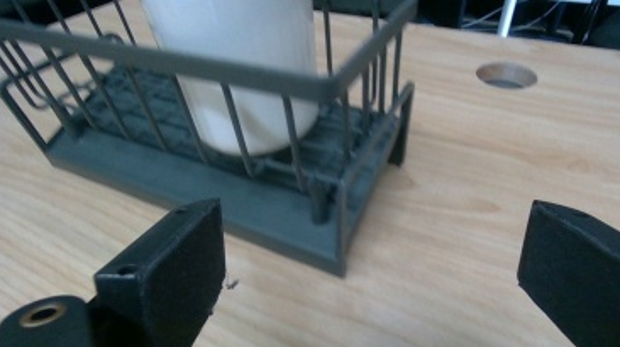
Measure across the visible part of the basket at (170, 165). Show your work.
Physical size ≈ 24.6 cm
Edge pixels: (33, 137), (405, 137)
Size in pixels = 405 − 33 = 372 px
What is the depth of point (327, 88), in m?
0.113
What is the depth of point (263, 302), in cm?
17.6
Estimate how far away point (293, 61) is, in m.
0.153
